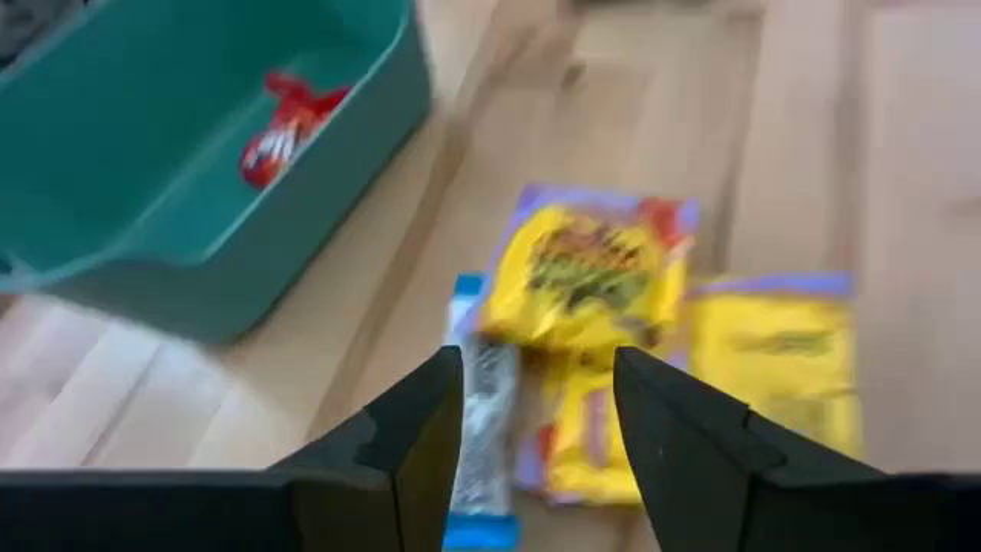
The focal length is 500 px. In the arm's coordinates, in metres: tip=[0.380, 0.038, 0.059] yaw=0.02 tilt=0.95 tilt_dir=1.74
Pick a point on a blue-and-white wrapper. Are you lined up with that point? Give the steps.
Blue-and-white wrapper: at (483, 436)
Spot straight below the gripper: (564, 435)
Error right in the image ≈ -0.026 m
Error up in the image ≈ 0.002 m
Image right, in the arm's axes = (cos(yaw), sin(yaw)) = (cos(0.02), sin(0.02)) = (1.000, 0.020)
Image up, in the arm's axes = (-sin(yaw), cos(yaw)) = (-0.020, 1.000)
Move = error right · image right + error up · image up = -0.026 · (1.000, 0.020) + 0.002 · (-0.020, 1.000) = (-0.026, 0.001) m
New position = tip + move = (0.380, 0.038) + (-0.026, 0.001) = (0.354, 0.039) m
Length of the move = √((-0.026)² + 0.001²) = 0.026 m
Lined up (within 0.02 m)? 0.026 ≥ 0.02, so no
